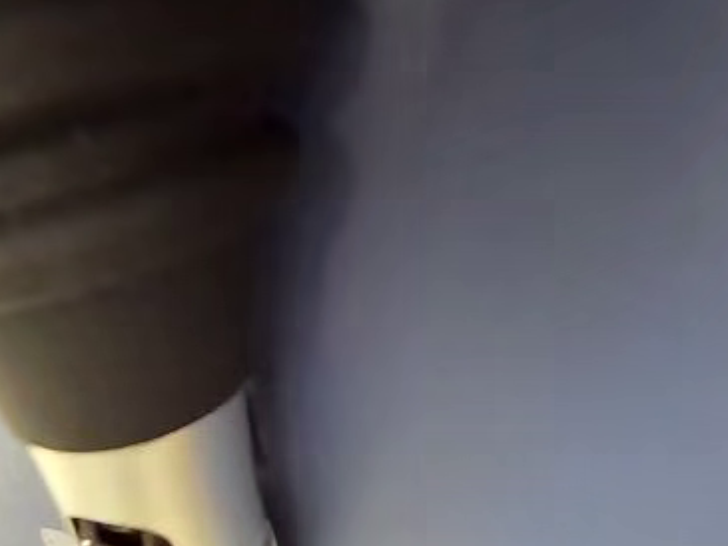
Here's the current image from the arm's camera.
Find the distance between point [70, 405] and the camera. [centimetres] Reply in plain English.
The depth of point [70, 405] is 7.1 cm.
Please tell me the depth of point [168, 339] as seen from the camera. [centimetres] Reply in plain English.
Point [168, 339] lies at roughly 7.1 cm from the camera.
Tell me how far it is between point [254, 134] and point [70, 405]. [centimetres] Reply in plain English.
From point [254, 134] to point [70, 405] it is 4.1 cm.
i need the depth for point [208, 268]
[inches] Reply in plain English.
The distance between the lens and point [208, 268] is 2.8 in.
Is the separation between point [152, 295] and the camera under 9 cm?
yes
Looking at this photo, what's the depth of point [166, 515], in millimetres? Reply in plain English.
The depth of point [166, 515] is 78 mm.
